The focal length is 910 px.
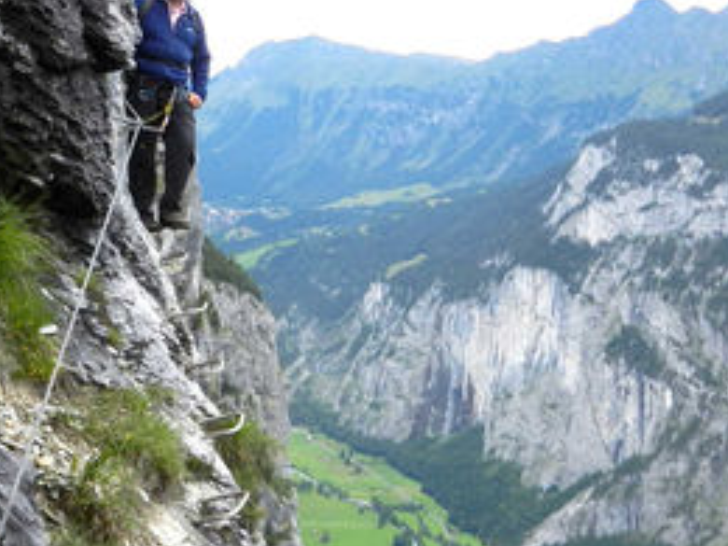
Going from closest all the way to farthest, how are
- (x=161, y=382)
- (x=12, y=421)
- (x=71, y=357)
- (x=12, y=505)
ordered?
(x=12, y=505) → (x=12, y=421) → (x=71, y=357) → (x=161, y=382)

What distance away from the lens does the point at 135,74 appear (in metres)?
11.6

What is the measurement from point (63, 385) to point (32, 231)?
1943 mm

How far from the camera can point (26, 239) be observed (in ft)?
28.1

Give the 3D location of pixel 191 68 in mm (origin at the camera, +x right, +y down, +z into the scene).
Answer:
(-2287, -2647, 11806)

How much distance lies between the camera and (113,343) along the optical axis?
384 inches

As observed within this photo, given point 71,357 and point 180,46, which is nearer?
point 71,357

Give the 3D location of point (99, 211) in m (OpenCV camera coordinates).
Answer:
(-3.00, -0.68, 10.12)

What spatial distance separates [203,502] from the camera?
9780mm

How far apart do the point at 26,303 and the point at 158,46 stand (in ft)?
14.5

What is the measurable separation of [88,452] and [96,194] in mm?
3085

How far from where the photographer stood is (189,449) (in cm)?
1013

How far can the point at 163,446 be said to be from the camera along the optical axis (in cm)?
908

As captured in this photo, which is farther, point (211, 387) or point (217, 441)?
point (211, 387)

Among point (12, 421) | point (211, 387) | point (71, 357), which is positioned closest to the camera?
point (12, 421)

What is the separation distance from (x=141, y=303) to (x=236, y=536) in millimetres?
2971

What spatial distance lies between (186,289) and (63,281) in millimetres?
13735

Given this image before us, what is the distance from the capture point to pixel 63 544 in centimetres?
682

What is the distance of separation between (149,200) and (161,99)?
1.66 m

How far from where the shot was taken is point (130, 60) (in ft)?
31.7

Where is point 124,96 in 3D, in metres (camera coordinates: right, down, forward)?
(-3.18, -2.30, 11.87)

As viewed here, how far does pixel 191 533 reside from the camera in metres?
9.10

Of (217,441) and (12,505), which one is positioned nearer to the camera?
(12,505)
